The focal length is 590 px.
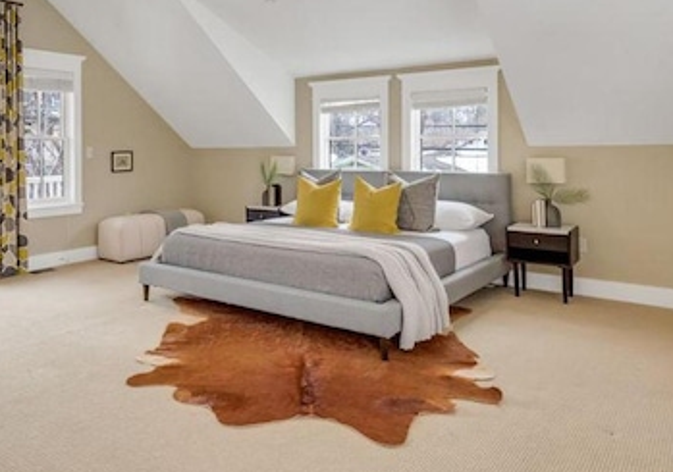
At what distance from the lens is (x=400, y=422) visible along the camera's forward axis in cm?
287

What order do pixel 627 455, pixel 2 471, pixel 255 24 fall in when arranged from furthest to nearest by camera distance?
pixel 255 24
pixel 627 455
pixel 2 471

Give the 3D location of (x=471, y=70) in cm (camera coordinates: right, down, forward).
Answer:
(124, -157, 562)

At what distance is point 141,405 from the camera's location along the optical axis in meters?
2.90

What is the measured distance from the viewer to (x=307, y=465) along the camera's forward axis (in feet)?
8.08

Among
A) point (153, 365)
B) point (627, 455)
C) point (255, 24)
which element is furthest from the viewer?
point (255, 24)

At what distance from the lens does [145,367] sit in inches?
133

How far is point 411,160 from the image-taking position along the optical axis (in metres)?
6.11

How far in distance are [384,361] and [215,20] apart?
12.3 feet

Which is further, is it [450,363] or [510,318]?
[510,318]

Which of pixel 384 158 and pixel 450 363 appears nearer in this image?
pixel 450 363

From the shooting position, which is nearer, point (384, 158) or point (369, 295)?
point (369, 295)

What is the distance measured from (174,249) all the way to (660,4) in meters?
3.76

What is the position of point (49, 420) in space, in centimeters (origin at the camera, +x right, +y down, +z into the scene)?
(-133, 85, 270)

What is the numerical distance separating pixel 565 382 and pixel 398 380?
2.91 feet

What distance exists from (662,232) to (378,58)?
2.85m

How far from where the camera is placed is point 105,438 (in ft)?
8.45

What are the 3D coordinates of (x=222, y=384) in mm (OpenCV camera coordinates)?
(-615, 771, 3198)

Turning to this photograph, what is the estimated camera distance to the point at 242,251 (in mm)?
4264

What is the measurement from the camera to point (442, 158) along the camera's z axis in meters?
6.03

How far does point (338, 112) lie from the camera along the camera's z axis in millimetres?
6595

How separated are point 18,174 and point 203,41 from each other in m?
2.23

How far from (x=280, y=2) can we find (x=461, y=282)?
9.49ft
